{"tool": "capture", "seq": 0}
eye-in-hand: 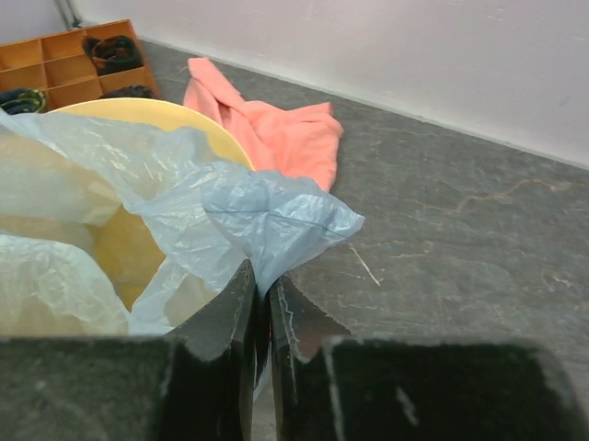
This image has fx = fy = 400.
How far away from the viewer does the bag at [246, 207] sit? approx. 11.2 centimeters
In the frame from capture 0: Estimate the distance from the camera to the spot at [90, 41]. approx. 66.9 centimeters
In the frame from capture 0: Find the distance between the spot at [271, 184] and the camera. approx. 11.3 centimeters
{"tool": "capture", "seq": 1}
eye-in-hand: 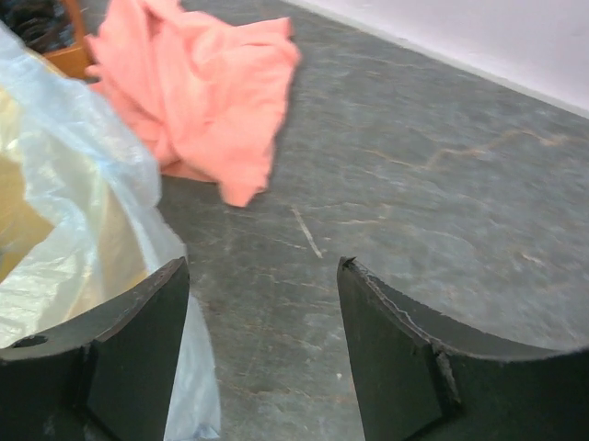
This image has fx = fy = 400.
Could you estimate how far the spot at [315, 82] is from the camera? approx. 52.5 centimeters
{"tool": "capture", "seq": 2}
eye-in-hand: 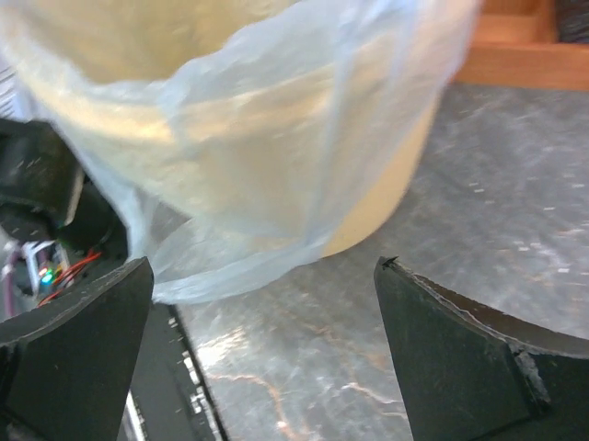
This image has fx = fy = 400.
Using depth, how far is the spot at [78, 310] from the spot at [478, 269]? approx. 31.9 centimeters
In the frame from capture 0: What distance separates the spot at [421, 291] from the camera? approx. 51.2 centimeters
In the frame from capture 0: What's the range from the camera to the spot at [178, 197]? approx. 17.1 centimeters
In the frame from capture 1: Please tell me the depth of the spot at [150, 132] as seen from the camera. approx. 46.0 centimeters
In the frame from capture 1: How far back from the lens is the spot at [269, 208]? approx. 45.2 centimeters
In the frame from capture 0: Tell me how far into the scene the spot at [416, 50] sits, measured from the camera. approx. 64.0 centimeters
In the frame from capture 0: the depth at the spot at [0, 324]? approx. 23.9 centimeters
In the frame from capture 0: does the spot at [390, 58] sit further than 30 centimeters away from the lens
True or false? true
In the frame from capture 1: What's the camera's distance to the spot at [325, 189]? approx. 46.7 centimeters
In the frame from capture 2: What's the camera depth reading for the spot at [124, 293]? approx. 11.6 centimeters
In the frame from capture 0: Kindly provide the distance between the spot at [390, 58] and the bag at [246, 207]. approx. 63.7 centimeters
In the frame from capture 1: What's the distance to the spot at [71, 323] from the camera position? approx. 8.4 centimeters
